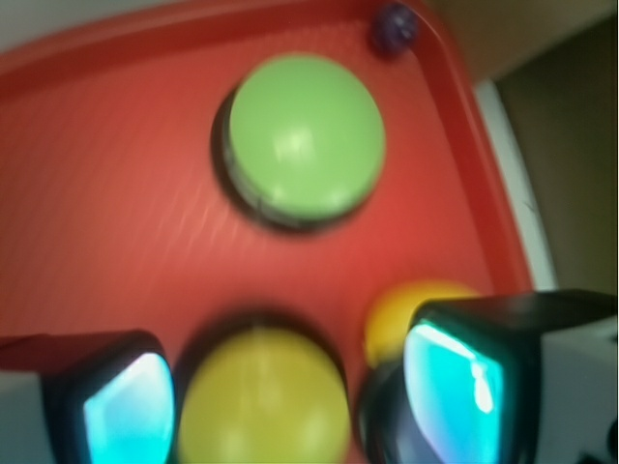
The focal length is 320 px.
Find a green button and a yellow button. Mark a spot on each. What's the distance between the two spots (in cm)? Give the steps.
Green button: at (305, 136), depth ≈ 13.8 cm
Yellow button: at (262, 402), depth ≈ 12.3 cm
Difference across the image ≈ 10.9 cm
Depth difference = 13.8 - 12.3 = 1.5 cm
Total distance = sqrt(difference across the image^2 + depth difference^2) = sqrt(10.9^2 + 1.5^2) = 11.0 cm
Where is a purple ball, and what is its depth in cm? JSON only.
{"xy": [395, 27], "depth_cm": 16.3}
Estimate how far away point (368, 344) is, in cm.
16.2
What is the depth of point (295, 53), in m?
0.172
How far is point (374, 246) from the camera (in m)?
0.178
